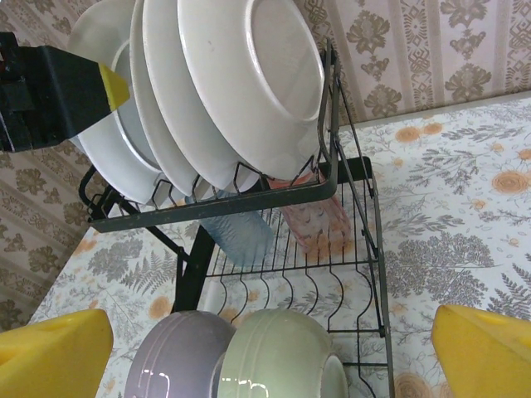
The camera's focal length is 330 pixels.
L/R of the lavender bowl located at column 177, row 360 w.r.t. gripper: Left
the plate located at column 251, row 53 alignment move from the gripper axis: 0.01 m left, 0.07 m up
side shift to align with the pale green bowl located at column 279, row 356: 0.01 m right
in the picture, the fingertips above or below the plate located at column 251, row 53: Below
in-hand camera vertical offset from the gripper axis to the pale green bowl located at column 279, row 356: 0.16 m down
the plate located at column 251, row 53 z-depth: 0.23 m
